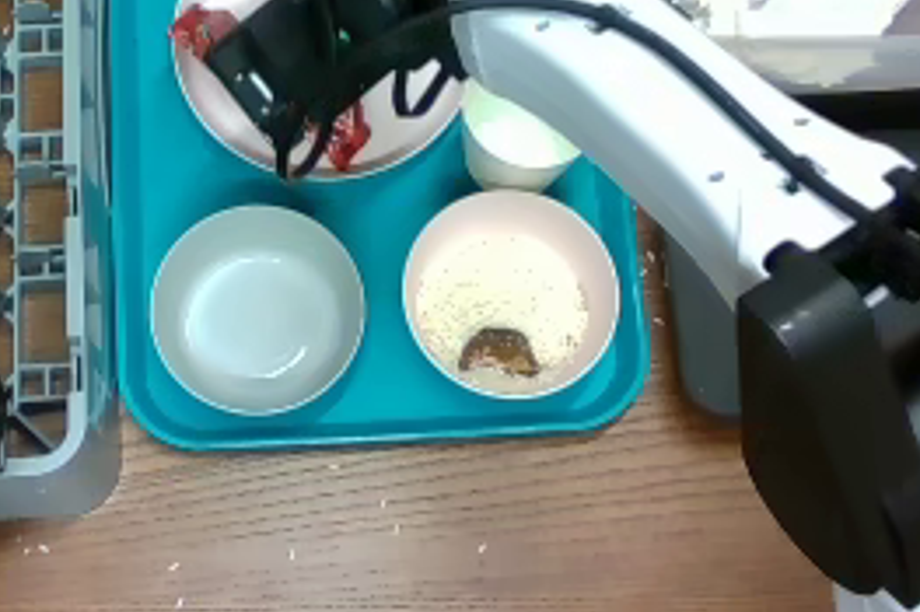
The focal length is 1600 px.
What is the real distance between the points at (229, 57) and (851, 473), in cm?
40.0
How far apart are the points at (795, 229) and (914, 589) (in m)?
0.13
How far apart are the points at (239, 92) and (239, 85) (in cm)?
0.4
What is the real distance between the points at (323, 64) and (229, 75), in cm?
4.8
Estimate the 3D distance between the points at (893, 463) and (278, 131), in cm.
38.6
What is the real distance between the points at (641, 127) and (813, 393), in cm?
11.1
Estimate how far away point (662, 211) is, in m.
0.56
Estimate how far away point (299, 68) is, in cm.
78.8
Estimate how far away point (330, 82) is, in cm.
79.2
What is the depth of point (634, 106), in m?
0.54
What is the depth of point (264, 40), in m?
0.79
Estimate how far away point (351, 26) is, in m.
0.74
